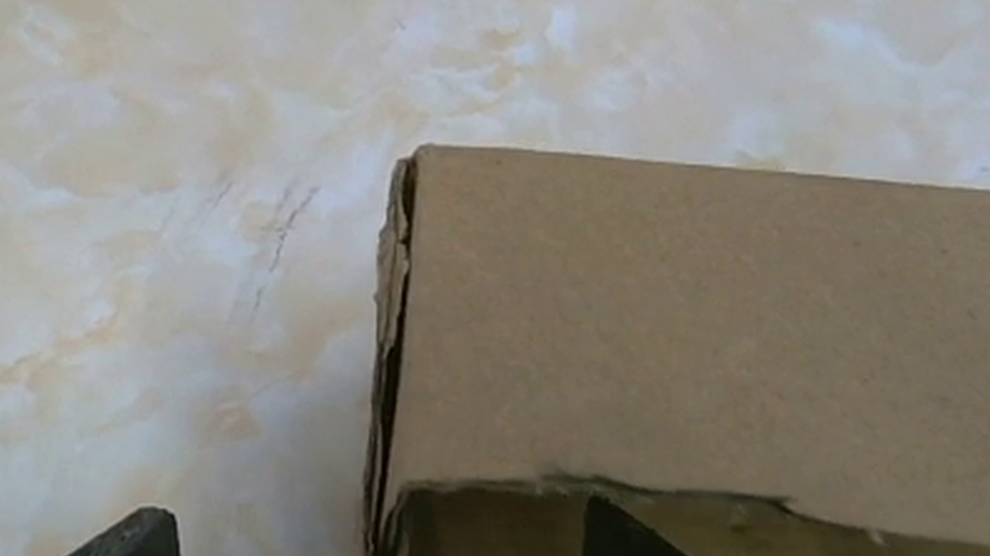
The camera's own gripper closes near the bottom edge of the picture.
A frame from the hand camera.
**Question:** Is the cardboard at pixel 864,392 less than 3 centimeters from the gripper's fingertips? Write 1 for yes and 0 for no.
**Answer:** 0

